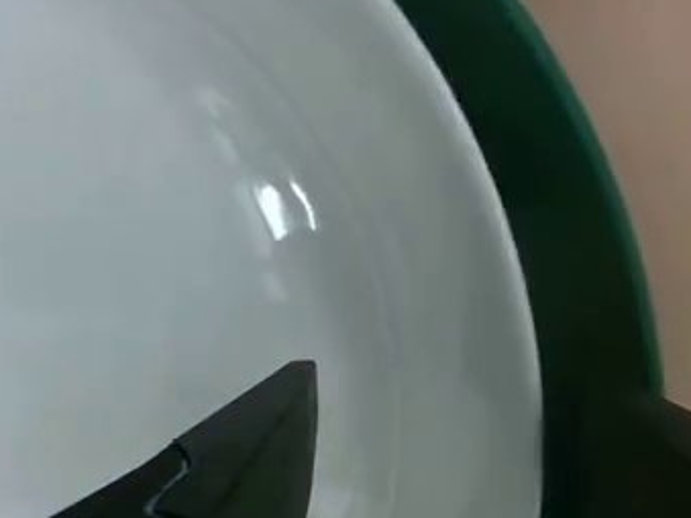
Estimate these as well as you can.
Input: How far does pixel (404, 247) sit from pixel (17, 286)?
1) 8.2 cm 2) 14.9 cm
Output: 1) 8.2 cm
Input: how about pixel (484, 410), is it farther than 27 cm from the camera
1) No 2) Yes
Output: 1) No
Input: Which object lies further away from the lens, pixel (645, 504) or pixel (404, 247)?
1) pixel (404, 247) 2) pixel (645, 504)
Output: 1) pixel (404, 247)
